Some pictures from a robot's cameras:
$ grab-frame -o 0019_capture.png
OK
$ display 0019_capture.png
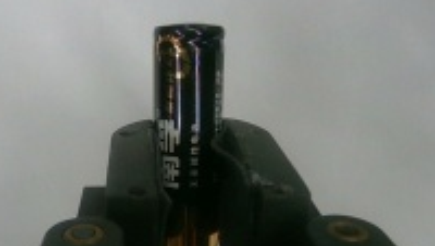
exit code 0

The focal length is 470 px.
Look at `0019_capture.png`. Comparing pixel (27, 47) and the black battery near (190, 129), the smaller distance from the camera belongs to the black battery near (190, 129).
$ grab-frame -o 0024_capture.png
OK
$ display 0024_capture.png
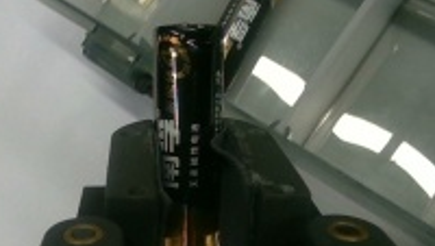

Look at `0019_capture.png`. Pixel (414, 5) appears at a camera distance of 0.15 m.
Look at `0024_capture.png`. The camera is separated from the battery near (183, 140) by 0.09 m.
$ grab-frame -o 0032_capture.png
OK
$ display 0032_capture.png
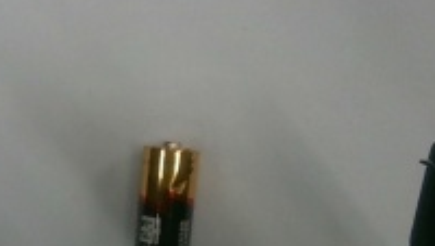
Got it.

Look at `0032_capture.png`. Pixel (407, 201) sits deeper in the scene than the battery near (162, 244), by 0.02 m.
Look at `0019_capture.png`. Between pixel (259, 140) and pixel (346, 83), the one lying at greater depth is pixel (346, 83).
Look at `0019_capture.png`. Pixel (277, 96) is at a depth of 0.15 m.
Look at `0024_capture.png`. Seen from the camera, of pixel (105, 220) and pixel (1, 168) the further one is pixel (1, 168).
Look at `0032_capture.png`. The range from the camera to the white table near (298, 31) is 0.13 m.
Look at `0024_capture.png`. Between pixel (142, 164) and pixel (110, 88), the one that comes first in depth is pixel (142, 164).
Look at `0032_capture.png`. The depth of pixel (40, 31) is 0.12 m.
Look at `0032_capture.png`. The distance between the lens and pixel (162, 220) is 0.11 m.
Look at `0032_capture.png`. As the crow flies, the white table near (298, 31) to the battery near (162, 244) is 0.07 m.
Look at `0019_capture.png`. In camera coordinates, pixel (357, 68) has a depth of 0.15 m.
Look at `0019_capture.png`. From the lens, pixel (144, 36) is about 0.15 m away.
